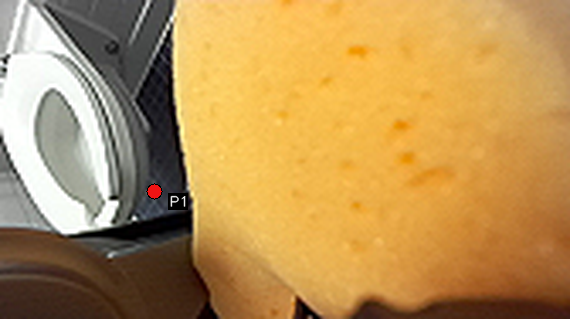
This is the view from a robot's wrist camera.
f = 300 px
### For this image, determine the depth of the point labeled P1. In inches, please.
46.4 in

